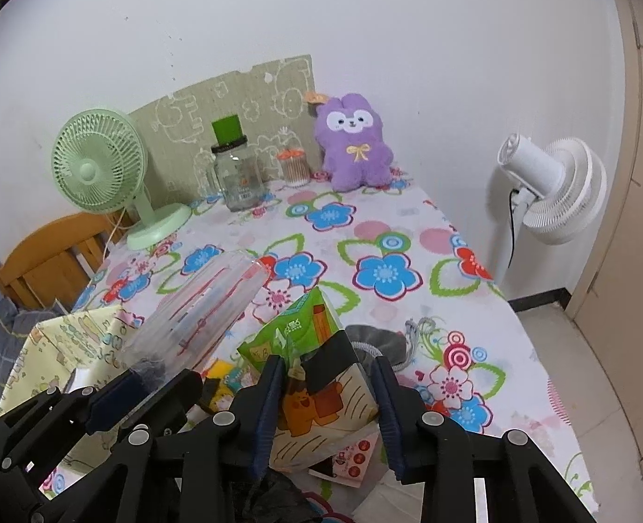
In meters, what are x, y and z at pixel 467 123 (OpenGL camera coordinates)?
(0.361, 0.357, -0.597)

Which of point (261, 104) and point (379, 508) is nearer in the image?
point (379, 508)

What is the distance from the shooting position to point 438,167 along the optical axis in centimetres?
67.2

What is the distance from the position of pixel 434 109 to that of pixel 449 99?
0.051m

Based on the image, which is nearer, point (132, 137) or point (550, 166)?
point (132, 137)

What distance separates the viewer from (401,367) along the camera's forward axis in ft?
0.767

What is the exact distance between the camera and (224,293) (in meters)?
0.154

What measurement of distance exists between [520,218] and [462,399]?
581 mm

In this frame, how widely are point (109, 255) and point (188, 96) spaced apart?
1.345 feet

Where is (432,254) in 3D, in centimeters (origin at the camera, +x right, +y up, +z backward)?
(14.1, 1.1, -35.0)

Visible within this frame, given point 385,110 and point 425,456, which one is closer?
point 425,456

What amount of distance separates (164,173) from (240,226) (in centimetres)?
32.4

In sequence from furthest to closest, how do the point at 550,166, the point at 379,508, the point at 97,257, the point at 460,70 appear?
the point at 97,257
the point at 460,70
the point at 550,166
the point at 379,508

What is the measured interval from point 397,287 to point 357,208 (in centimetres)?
20.4

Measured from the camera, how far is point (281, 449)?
10.1 cm

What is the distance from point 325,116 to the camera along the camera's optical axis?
530 millimetres

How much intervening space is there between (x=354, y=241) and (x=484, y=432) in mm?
291

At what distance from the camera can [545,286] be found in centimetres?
98.7

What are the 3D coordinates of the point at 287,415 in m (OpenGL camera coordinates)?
(-0.014, -0.063, -0.106)

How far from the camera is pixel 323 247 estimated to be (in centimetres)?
40.0

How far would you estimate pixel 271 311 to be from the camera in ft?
1.040

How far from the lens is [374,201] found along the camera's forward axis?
488mm

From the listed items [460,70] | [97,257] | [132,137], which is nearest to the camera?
[132,137]
